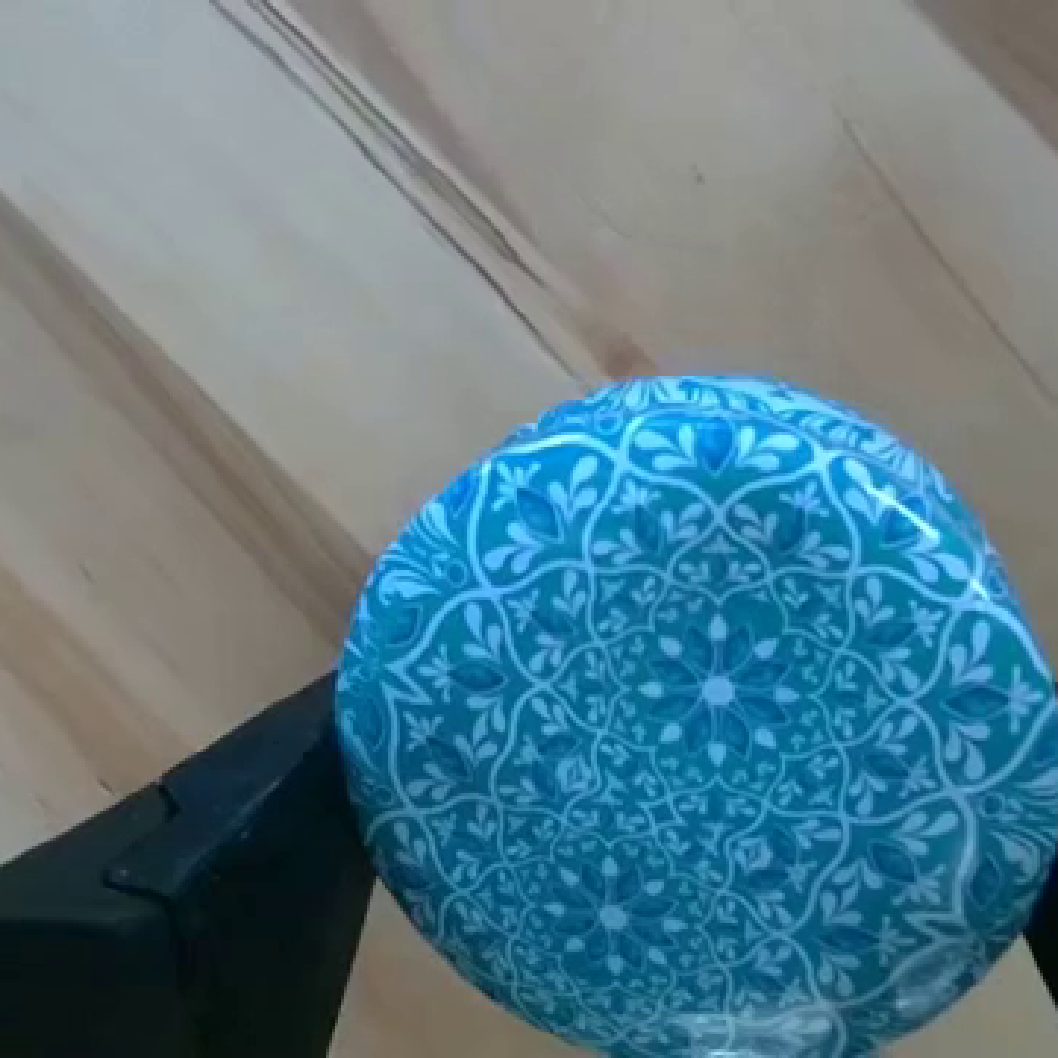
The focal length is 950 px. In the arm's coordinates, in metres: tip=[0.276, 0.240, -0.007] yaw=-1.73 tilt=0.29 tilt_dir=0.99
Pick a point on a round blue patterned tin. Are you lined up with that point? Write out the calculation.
Round blue patterned tin: at (709, 706)
Going straight down, the gripper lands at: (694, 689)
Gap right in the image: about 0.007 m
Gap up in the image: about 0.013 m
Image right, in the arm's axes = (cos(yaw), sin(yaw)) = (cos(-1.73), sin(-1.73)) = (-0.159, -0.987)
Image up, in the arm's axes = (-sin(yaw), cos(yaw)) = (0.987, -0.159)
Move = gap right * image right + gap up * image up = 0.007 * (-0.159, -0.987) + 0.013 * (0.987, -0.159) = (0.012, -0.009) m
New position = tip + move = (0.276, 0.240) + (0.012, -0.009) = (0.288, 0.231) m
Distance to move = sqrt(0.012^2 + (-0.009)^2) = 0.015 m
Lined up (within 0.02 m)? 0.015 < 0.02, so yes
